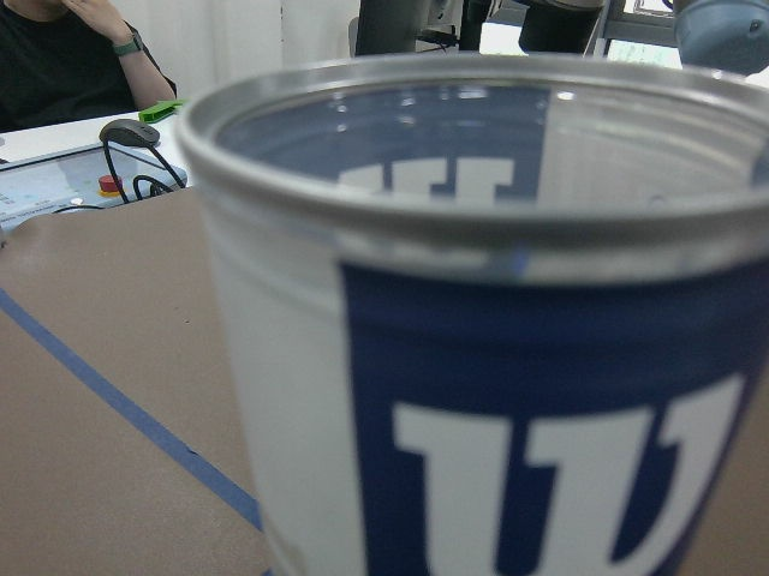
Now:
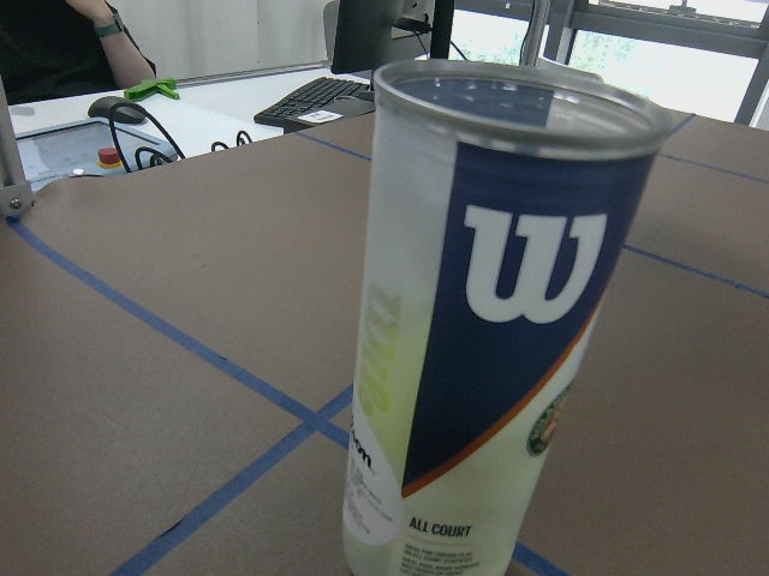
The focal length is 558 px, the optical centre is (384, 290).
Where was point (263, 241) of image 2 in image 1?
hidden
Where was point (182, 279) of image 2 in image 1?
[158, 338]
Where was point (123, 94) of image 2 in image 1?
[137, 116]
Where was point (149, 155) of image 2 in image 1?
[148, 184]
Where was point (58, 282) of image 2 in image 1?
[12, 344]
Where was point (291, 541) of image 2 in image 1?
out of view
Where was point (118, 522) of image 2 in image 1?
out of view
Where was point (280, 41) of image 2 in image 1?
[305, 58]
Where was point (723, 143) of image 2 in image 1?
out of view
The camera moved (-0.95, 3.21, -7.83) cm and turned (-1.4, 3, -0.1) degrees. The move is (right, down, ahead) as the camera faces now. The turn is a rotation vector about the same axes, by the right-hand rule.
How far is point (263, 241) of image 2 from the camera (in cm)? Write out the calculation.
In image 1: hidden, so can't triangulate
Depth by eye: about 50.8 cm
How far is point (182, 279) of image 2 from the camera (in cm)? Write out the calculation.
In image 1: (158, 338)
Lens distortion: small
Corrected for the turn = (158, 338) rotated by (1.4, -3, 0.1) degrees = (124, 325)
Shift in x = 124 - 182 = -58 px
Pixels from centre = 124 - 384 = -260 px
Depth = (focal length * move right - pixels from centre * move ahead) / shift = (558 * (-0.95) - (-260) * (-7.83)) / (-58) = (-530.1 - 2035.8) / (-58) = -2565.9 / (-58) = 44.2 cm
